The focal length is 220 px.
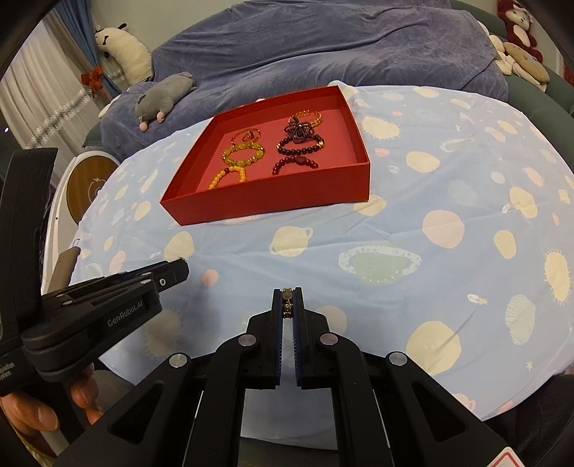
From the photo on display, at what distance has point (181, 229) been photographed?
0.274 meters

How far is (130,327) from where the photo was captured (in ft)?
0.257

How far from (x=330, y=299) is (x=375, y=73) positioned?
0.912 meters

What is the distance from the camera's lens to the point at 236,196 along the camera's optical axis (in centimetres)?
22.4

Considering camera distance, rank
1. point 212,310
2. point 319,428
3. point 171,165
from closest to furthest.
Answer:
point 319,428 → point 212,310 → point 171,165

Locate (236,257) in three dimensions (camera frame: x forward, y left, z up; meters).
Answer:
(0.225, 0.053, -0.016)

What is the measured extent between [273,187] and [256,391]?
184mm

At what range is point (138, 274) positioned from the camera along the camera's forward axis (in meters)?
0.130

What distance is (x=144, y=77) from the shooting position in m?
1.122

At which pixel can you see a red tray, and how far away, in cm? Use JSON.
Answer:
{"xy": [273, 198], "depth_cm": 22.4}

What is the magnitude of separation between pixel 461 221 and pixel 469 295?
0.079 m

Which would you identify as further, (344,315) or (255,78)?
(255,78)

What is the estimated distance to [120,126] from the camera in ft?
2.896

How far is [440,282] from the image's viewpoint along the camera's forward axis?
15.4 cm

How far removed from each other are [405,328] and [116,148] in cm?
152.2

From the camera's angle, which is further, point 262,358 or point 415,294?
point 415,294

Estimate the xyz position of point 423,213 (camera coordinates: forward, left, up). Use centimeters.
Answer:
(19.2, -13.5, 2.8)

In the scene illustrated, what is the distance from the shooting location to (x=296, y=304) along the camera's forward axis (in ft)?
0.347

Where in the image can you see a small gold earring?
(287, 305)
